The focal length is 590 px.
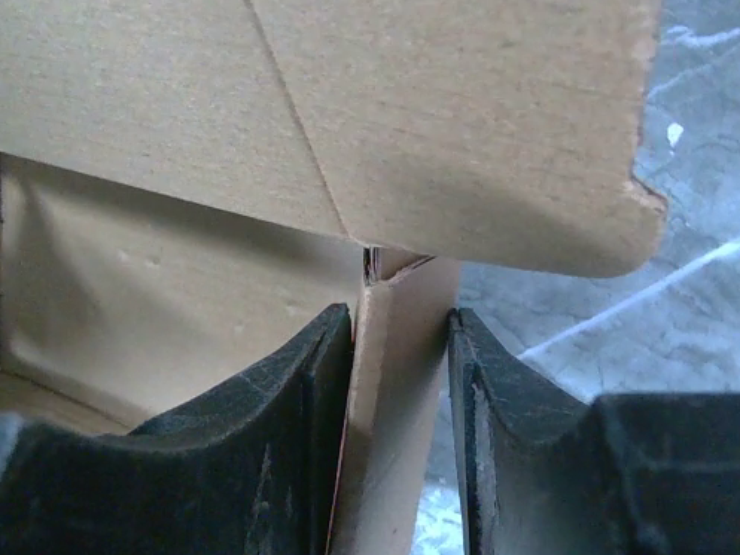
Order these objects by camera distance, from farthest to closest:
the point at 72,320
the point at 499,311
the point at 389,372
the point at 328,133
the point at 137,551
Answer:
the point at 72,320, the point at 499,311, the point at 389,372, the point at 328,133, the point at 137,551

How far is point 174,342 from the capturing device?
196 mm

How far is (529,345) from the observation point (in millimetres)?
170

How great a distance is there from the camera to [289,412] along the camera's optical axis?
90 millimetres

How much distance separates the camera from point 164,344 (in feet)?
0.648

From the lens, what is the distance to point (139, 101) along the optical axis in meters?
0.107

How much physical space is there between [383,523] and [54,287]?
143 millimetres

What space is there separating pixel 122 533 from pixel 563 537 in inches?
1.22

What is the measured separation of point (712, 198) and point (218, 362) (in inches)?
6.00

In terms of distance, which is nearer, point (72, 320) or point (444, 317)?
point (444, 317)

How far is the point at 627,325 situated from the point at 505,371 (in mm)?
75

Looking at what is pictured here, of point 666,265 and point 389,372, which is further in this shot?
point 666,265

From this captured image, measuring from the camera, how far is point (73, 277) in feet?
0.676

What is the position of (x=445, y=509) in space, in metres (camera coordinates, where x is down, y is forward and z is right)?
(0.075, 0.190, 0.025)

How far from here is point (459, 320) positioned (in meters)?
0.137

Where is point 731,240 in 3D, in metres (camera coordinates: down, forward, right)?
(-0.010, 0.146, 0.096)

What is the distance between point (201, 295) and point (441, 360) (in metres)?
0.082

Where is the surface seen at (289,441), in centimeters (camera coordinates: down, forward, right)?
(2.1, 7.8, -1.0)

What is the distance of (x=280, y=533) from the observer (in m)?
0.074

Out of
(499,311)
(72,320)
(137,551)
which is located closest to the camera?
(137,551)

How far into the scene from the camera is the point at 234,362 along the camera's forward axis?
188mm
